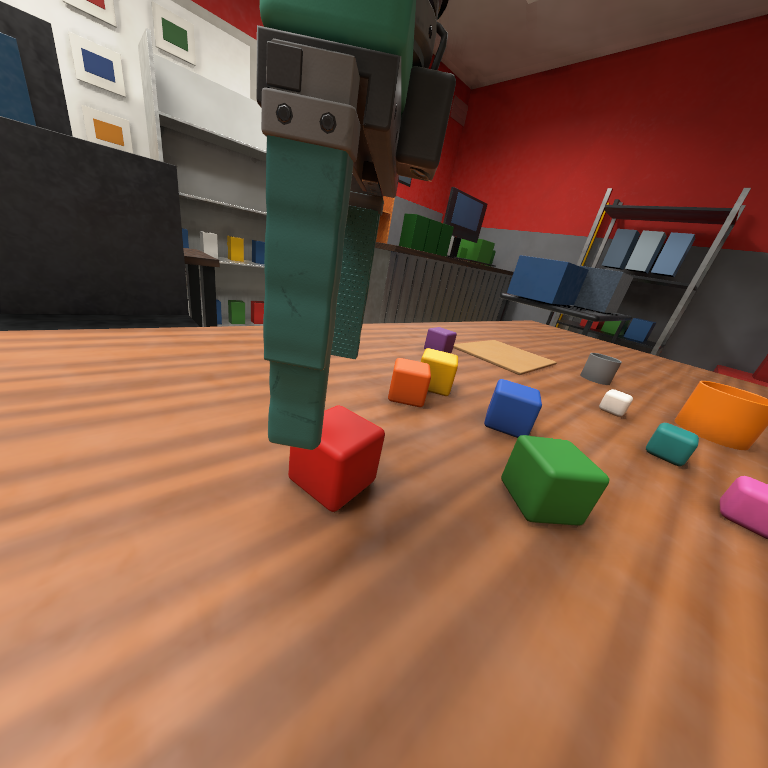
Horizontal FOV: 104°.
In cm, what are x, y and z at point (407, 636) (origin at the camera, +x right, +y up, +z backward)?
(1.4, -14.7, -17.4)

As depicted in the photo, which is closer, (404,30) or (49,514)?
(404,30)

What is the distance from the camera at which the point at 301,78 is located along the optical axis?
0.282 ft

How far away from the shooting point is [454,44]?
11.879 feet

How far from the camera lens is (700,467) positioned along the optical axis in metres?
0.43

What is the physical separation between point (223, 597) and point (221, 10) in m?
4.20

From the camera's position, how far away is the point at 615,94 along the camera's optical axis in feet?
10.91

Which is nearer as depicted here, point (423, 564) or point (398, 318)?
point (423, 564)

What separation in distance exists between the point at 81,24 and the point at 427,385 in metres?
3.55

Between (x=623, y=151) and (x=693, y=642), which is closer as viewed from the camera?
(x=693, y=642)

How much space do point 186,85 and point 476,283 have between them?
318.5cm

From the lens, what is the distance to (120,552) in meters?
0.19

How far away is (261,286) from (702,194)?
4.58m

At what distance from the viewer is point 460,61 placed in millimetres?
3899

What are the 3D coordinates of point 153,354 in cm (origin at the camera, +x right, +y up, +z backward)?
(-34.5, 4.4, -44.6)

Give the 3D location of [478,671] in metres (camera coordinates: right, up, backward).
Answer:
(0.052, -0.159, -0.165)

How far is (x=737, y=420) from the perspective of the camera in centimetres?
50.3

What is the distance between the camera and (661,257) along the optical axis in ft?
9.50

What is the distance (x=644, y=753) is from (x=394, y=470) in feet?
0.71

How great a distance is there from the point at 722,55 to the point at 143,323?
17.129 feet

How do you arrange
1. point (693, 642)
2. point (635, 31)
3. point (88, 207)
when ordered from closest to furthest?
point (693, 642) < point (88, 207) < point (635, 31)

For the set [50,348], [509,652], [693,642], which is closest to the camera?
[509,652]

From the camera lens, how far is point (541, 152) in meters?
3.92
